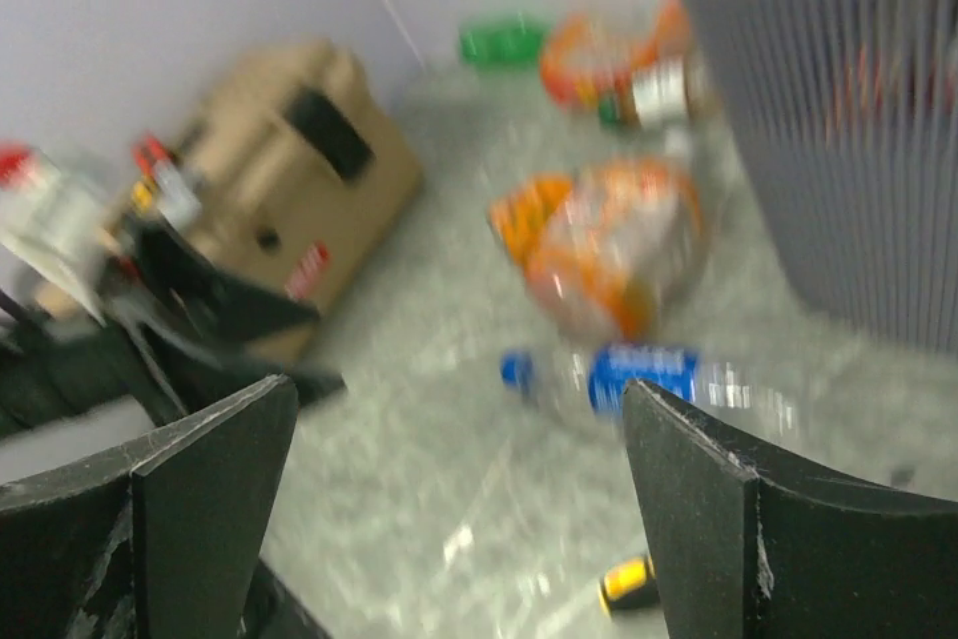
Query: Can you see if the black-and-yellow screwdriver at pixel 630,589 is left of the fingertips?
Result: no
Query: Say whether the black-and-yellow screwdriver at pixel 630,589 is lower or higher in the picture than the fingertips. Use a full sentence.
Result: The black-and-yellow screwdriver at pixel 630,589 is lower in the picture.
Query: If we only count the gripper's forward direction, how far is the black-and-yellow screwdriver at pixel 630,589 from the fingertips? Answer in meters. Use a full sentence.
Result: The gripper's remaining advance to be level with the black-and-yellow screwdriver at pixel 630,589 is 0.020 m.
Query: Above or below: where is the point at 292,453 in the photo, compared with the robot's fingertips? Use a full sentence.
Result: The point at 292,453 appears below the robot's fingertips in the photo.
